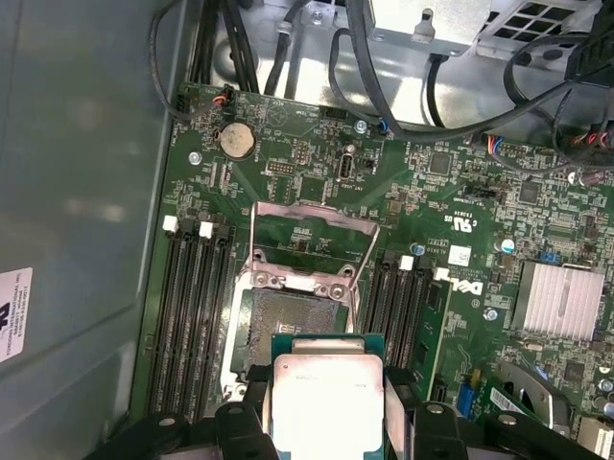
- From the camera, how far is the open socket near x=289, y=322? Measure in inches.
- 9 inches
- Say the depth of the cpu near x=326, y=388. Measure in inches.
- 5 inches
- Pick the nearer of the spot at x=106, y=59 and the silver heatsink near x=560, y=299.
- The spot at x=106, y=59
